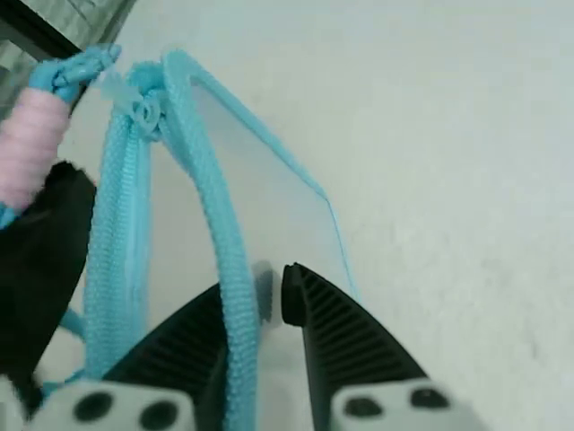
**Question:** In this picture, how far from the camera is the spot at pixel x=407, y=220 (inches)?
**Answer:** 14.2

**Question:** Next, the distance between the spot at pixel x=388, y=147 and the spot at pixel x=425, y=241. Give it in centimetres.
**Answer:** 10.0

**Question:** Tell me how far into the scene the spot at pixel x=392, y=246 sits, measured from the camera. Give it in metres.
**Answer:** 0.357

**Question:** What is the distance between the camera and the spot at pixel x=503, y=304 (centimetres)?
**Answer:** 31.1

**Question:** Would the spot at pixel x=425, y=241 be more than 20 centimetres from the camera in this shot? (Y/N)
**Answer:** Y

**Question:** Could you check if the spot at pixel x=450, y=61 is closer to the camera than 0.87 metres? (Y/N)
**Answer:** Y

